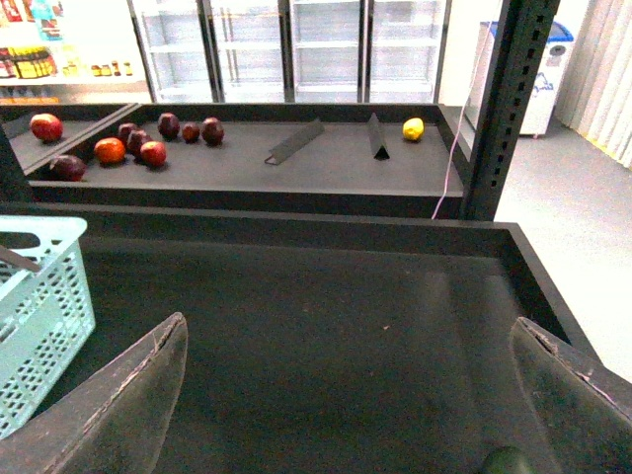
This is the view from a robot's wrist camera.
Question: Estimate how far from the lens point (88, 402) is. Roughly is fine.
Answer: about 0.07 meters

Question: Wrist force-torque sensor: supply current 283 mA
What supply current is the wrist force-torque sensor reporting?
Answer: 283 mA

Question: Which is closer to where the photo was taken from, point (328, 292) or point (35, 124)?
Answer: point (328, 292)

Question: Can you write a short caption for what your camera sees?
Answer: A nearly empty black produce display with a few scattered fruits, seen between a robot's gripper fingers.

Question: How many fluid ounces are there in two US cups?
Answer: 16 fluid ounces

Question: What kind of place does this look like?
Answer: A grocery store or supermarket

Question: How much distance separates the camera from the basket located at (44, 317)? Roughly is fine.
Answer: about 0.51 meters

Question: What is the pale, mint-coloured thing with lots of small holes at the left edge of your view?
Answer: It looks like a plastic basket, only partly in view.

